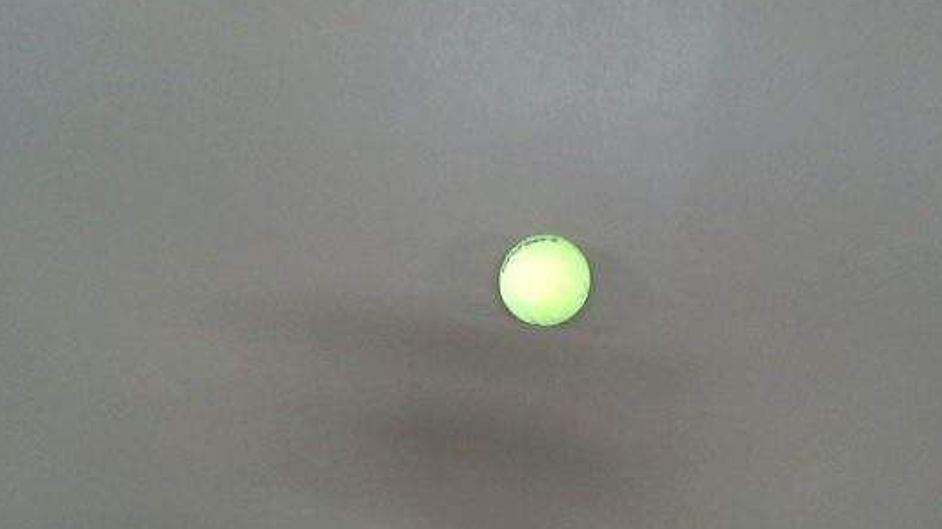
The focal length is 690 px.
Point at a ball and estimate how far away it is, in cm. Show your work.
Location: (545, 280)
Endpoints: (497, 281), (590, 281)
Span in the image = 590 - 497 = 93 px
Real span: about 7.1 cm
Depth = focal length * real span / span in the image = 690 * 7.1 / 93 = 52.7 cm
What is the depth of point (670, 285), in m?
0.546
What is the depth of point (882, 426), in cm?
55.9
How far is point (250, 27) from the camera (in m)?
0.512
